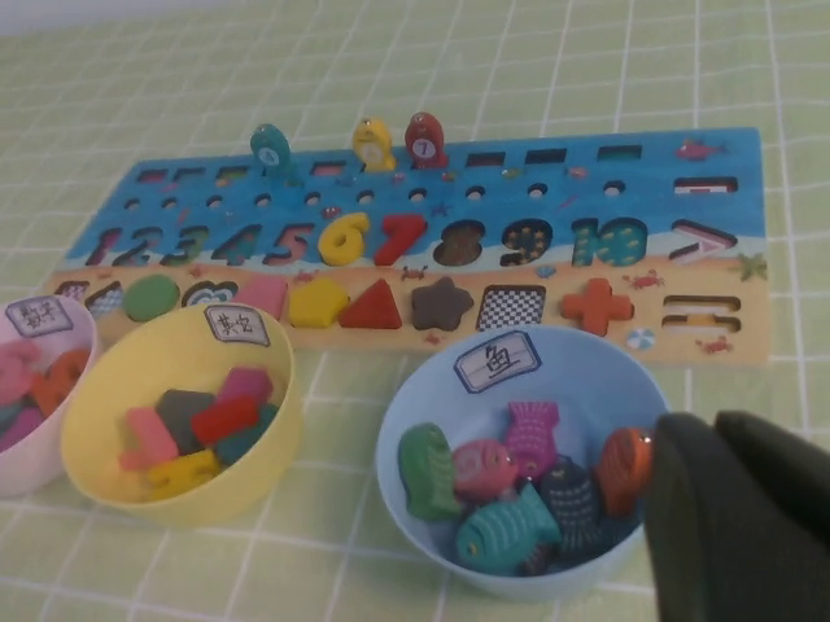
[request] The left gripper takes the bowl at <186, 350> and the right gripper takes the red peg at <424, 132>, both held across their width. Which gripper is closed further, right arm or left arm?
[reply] right arm
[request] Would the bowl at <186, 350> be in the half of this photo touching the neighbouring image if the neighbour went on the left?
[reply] yes
